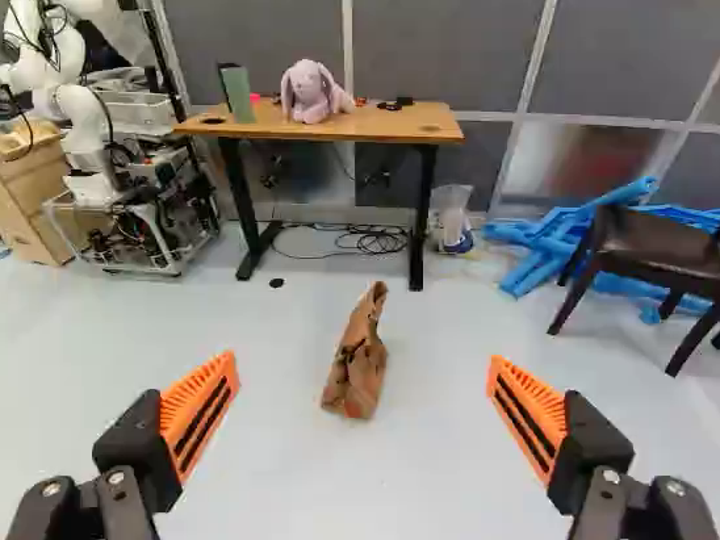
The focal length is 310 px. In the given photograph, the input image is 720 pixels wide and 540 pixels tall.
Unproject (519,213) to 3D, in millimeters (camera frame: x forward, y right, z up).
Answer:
(1945, 985, 343)

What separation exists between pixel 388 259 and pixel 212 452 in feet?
3.947

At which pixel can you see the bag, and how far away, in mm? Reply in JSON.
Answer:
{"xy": [358, 364], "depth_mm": 912}

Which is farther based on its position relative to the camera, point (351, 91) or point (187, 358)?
point (351, 91)

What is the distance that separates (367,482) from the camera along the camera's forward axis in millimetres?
863

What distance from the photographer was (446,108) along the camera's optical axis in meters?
1.479

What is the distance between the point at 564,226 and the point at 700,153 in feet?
2.845

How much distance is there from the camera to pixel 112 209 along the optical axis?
4.528 ft

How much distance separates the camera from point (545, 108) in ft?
5.270

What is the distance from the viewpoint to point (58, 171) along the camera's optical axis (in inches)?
61.93

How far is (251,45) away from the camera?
1.573m

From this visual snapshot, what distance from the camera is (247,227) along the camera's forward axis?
161.8 centimetres

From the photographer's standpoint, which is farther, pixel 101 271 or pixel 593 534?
pixel 101 271

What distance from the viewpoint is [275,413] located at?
3.390 ft

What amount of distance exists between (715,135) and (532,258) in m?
1.216

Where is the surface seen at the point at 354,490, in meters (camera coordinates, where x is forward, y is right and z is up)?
(0.847, -0.017, -0.629)

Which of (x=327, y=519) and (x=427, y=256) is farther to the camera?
(x=427, y=256)

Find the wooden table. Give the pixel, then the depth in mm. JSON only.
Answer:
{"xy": [394, 129], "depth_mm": 1194}

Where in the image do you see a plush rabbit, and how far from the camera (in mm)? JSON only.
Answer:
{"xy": [312, 95], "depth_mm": 1203}

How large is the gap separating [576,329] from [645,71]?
1266mm
